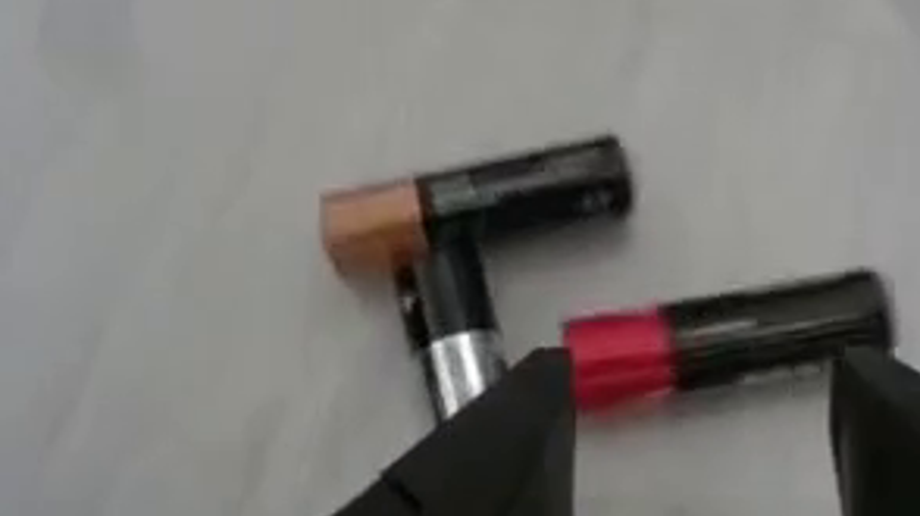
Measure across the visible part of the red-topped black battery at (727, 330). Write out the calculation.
Actual span ≈ 1.2 cm
Edges: (721, 296), (738, 379)
Span in pixels = sqrt((738 - 721)^2 + (379 - 296)^2) = 85 px
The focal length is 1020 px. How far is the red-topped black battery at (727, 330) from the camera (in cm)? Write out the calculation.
Depth = focal length * actual span / span in pixels = 1020 * 1.2 / 85 = 14.4 cm
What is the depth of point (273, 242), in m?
0.166
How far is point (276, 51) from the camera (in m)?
0.182
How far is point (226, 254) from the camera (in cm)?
16.5
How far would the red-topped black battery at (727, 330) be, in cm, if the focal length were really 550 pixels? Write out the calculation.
Depth = focal length * actual span / span in pixels = 550 * 1.2 / 85 = 7.8 cm
